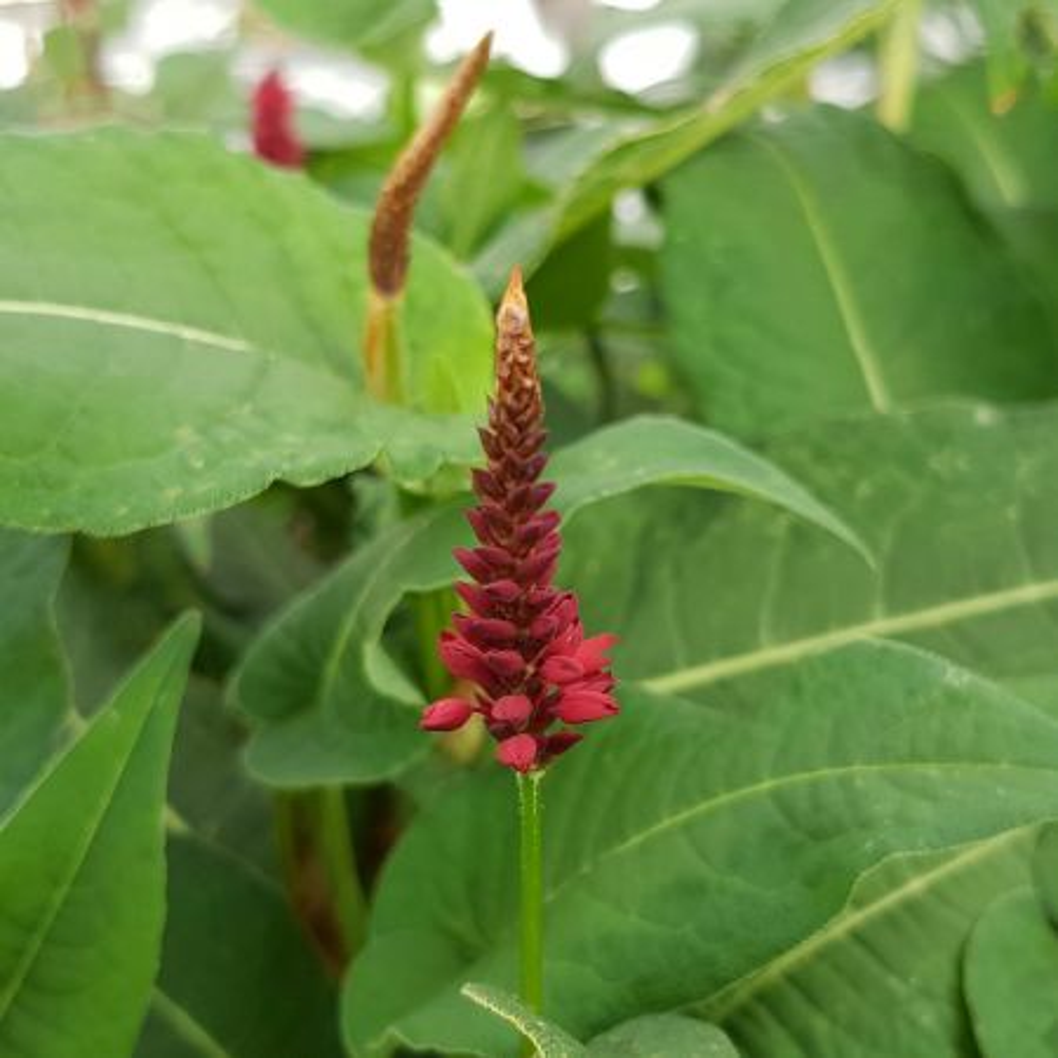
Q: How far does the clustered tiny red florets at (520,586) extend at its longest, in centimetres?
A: 6.2
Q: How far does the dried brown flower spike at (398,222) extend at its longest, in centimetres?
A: 5.6
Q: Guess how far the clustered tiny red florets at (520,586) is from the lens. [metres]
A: 0.328
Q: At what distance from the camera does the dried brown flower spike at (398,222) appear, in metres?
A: 0.398
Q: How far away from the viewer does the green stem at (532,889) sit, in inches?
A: 13.8
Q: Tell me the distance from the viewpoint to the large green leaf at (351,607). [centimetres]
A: 42.1
